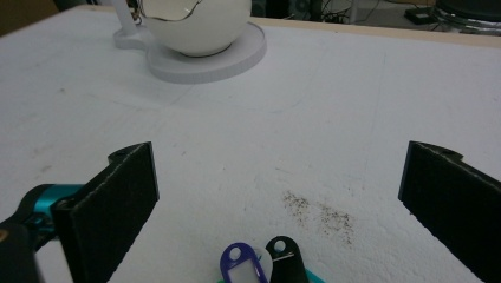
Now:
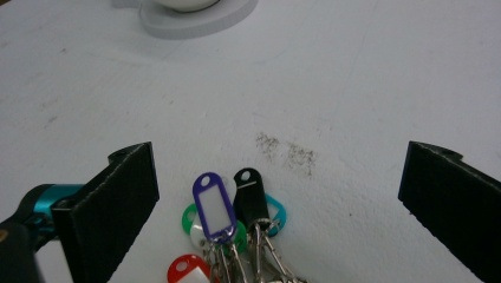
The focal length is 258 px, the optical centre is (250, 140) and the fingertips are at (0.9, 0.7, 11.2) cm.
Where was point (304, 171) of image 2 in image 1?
[342, 239]
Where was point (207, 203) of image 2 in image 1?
[238, 280]
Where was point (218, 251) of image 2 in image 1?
out of view
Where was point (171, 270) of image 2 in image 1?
out of view
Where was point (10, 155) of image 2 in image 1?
out of view
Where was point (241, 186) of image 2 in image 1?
[276, 259]
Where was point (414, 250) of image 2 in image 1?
out of view
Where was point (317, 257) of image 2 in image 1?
out of view
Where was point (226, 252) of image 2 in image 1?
out of view
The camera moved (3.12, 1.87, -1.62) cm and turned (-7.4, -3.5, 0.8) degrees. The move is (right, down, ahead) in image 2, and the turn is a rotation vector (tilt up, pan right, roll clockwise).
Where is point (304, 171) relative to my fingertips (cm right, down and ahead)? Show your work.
In image 1: (342, 239)
Lens distortion: small
Corrected for the turn = (342, 239) rotated by (7.4, 3.5, -0.8) degrees = (357, 203)
Parallax in x = 357 - 304 = 53 px
Pixels from centre = 357 - 250 = 107 px
Depth = (focal length * move right - pixels from centre * move ahead) / parallax = (258 * 3.12 - 107 * (-1.62)) / 53 = (804.96 - (-173.34)) / 53 = 978.3 / 53 = 18.5 cm
Right of the camera = (x - centre x) * depth / focal length = (304 - 250) * 18.5 / 258 = 3.9 cm
Down from the camera = (y - centre y) * depth / focal length = (171 - 140) * 18.5 / 258 = 2.2 cm
From the fingertips = (right, down, depth) - fingertips = (3.9, 2.2, 18.5) - (0.9, 0.7, 11.2) = (3.0, 1.5, 7.3) cm
Between the fingers? no
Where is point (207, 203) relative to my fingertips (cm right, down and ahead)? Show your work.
In image 1: (238, 280)
Lens distortion: small
Corrected for the turn = (238, 280) rotated by (7.4, 3.5, -0.8) degrees = (256, 239)
Parallax in x = 256 - 207 = 49 px
Pixels from centre = 256 - 250 = 6 px
Depth = (focal length * move right - pixels from centre * move ahead) / parallax = (258 * 3.12 - 6 * (-1.62)) / 49 = (804.96 - (-9.72)) / 49 = 814.68 / 49 = 16.6 cm
Right of the camera = (x - centre x) * depth / focal length = (207 - 250) * 16.6 / 258 = -2.8 cm
Down from the camera = (y - centre y) * depth / focal length = (203 - 140) * 16.6 / 258 = 4.1 cm
From the fingertips = (right, down, depth) - fingertips = (-2.8, 4.1, 16.6) - (0.9, 0.7, 11.2) = (-3.7, 3.4, 5.4) cm
Between the fingers? no
